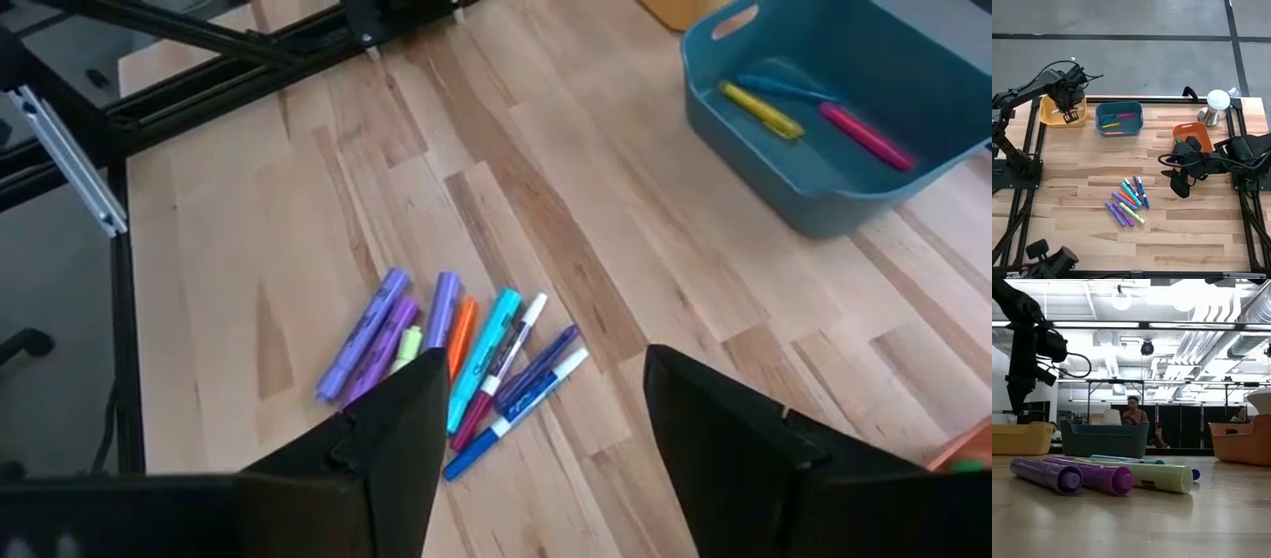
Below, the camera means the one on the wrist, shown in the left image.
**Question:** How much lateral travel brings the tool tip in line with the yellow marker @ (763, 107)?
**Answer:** Right 21.7 centimetres.

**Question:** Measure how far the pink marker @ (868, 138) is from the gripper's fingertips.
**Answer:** 44.3 centimetres.

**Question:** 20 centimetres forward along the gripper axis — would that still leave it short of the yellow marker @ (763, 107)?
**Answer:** Yes.

